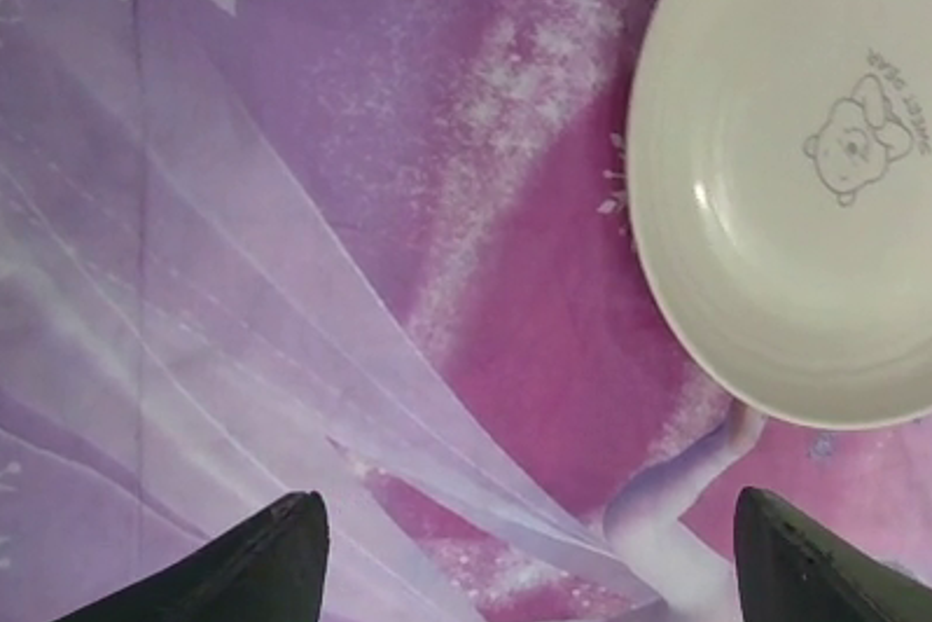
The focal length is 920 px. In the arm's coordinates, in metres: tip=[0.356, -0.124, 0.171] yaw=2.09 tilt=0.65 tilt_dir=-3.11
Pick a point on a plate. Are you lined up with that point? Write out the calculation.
Plate: at (891, 108)
Going straight down, the gripper lands at: (371, 322)
Offset right in the picture ≈ 0.181 m
Offset up in the picture ≈ 0.063 m
Picture right, in the arm's axes = (cos(yaw), sin(yaw)) = (cos(2.09), sin(2.09)) = (-0.496, 0.868)
Picture up, in the arm's axes = (-sin(yaw), cos(yaw)) = (-0.868, -0.496)
Move = offset right * picture right + offset up * picture up = 0.181 * (-0.496, 0.868) + 0.063 * (-0.868, -0.496) = (-0.144, 0.126) m
Goal = tip + move = (0.356, -0.124) + (-0.144, 0.126) = (0.212, 0.002) m
Length of the move = sqrt((-0.144)^2 + 0.126^2) = 0.191 m
Lined up (within 0.02 m)? 0.191 >= 0.02, so no
